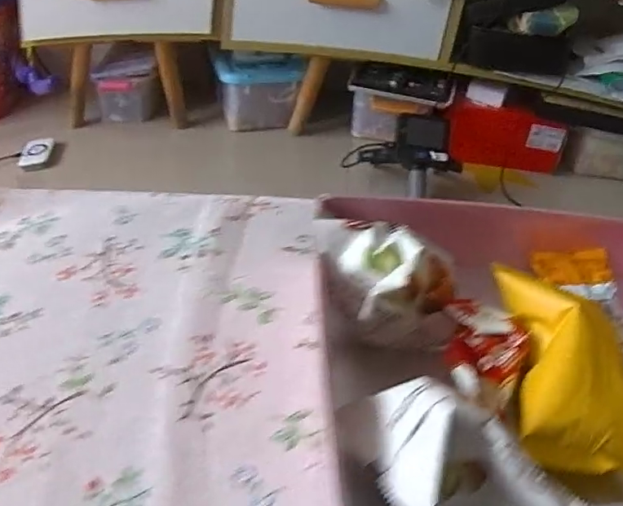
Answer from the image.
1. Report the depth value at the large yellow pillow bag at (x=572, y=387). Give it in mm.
about 228 millimetres
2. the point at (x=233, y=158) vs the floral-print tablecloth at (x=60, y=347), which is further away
the point at (x=233, y=158)
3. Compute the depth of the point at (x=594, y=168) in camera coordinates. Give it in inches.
about 44.8 inches
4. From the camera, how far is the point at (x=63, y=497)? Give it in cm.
about 22.9 centimetres
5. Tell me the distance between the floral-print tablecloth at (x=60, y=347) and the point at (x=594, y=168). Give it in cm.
about 111.4 centimetres
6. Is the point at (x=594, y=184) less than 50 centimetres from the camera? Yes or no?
no
